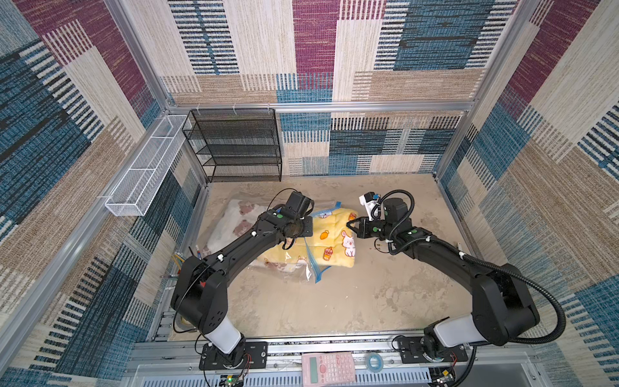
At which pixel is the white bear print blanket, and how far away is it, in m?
(239, 214), 1.039 m
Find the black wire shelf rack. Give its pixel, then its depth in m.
(230, 146), 1.125 m
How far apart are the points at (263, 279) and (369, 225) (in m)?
0.442
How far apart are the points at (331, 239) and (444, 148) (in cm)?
73.0
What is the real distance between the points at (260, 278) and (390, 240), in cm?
50.0
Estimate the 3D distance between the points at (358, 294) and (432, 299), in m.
0.258
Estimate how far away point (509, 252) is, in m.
0.826
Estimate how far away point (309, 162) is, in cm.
120.1
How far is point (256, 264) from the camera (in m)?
0.916
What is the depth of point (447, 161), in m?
1.185
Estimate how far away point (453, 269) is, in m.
0.526
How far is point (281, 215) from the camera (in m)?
0.631
